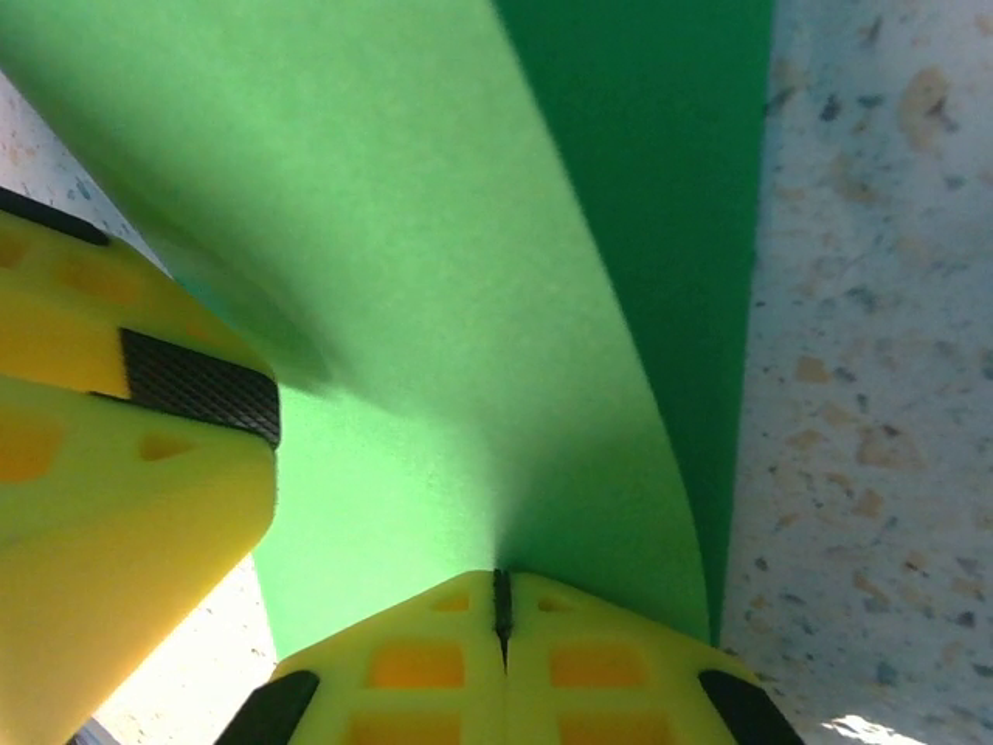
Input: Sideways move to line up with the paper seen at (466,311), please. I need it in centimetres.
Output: Left: 0.6 cm
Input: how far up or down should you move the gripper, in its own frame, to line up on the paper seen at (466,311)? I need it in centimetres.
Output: Up: 4.6 cm
